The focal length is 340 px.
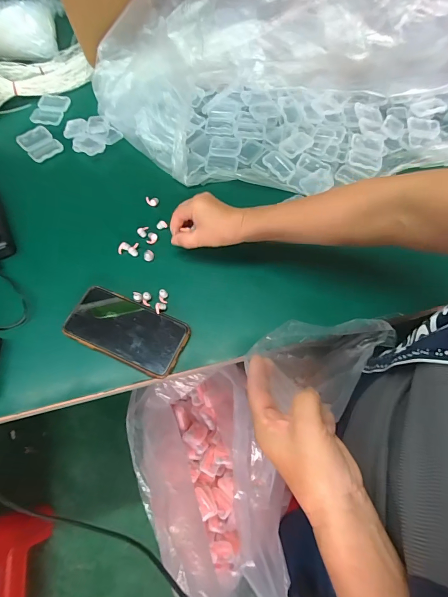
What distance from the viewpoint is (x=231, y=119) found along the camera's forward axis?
63.7 centimetres

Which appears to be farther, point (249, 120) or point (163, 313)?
point (249, 120)

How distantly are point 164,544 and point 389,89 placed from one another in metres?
0.801

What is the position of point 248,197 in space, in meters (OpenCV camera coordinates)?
(0.042, -0.173, 0.579)

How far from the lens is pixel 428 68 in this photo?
2.105ft

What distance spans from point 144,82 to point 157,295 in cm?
39.4

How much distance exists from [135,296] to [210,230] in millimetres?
137

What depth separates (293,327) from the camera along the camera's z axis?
0.413 meters

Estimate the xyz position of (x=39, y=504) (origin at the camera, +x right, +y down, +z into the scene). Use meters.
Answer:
(-0.513, 0.575, 0.943)

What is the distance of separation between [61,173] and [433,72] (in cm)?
70.0

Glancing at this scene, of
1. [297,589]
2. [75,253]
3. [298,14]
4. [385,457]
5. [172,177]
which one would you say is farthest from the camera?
[298,14]

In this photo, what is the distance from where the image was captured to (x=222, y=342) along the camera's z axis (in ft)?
1.514

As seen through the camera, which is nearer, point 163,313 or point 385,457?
point 385,457

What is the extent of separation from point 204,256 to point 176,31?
1.407 ft

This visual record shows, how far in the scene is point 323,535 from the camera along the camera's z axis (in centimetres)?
23.9

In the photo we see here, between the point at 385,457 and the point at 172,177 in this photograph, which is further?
the point at 172,177

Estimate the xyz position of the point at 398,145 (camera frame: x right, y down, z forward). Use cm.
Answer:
(31.1, -27.4, 60.4)

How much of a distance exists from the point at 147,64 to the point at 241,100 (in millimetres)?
180

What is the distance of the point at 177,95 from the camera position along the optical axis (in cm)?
58.4

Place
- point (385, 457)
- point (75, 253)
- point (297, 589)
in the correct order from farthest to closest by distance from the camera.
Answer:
point (75, 253), point (297, 589), point (385, 457)

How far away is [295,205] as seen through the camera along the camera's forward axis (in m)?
0.416

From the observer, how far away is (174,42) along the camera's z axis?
606 millimetres

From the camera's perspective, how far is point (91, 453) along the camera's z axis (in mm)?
984
